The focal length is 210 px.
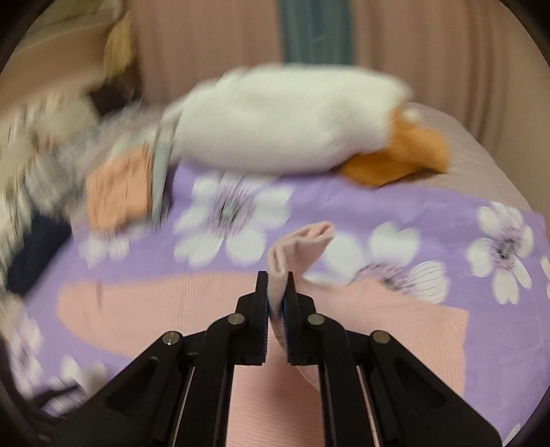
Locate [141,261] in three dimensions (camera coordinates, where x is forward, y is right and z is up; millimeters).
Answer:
(369, -277, -74)

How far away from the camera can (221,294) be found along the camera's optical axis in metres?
0.299

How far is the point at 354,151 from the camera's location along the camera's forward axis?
1.004ft

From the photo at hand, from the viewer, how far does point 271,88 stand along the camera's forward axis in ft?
0.936

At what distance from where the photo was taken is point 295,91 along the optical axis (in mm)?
281

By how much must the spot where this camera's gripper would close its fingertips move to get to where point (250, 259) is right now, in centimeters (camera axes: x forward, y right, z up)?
(21.4, -4.2, -2.0)

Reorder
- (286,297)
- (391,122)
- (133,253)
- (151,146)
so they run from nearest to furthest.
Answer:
(286,297) < (391,122) < (133,253) < (151,146)

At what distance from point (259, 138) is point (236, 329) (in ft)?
0.991

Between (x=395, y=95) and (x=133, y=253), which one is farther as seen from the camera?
(x=133, y=253)

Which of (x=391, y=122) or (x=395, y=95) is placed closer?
(x=391, y=122)

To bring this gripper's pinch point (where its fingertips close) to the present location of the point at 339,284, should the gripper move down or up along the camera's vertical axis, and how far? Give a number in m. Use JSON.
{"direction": "down", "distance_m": 0.049}

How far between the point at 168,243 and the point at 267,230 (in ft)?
0.688

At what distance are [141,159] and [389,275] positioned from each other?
562 millimetres

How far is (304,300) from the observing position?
94 millimetres

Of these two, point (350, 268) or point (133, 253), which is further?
point (133, 253)

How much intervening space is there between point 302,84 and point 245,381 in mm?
429

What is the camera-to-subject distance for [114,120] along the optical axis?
2.641 feet

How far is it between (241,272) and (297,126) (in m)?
0.243

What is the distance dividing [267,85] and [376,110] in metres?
0.174

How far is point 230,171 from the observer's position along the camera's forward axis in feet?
1.333

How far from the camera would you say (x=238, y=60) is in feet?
2.844

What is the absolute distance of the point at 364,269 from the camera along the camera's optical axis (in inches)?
11.76

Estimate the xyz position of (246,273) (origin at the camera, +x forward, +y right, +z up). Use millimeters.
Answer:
(325, -46, -75)

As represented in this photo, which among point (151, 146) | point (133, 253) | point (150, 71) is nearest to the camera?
point (133, 253)

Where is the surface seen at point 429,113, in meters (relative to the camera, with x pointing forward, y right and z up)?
(0.598, 0.627, 0.453)

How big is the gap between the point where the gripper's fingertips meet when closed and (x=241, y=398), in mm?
178

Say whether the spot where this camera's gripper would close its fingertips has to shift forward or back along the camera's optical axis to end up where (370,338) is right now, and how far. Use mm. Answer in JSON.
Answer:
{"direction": "back", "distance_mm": 64}
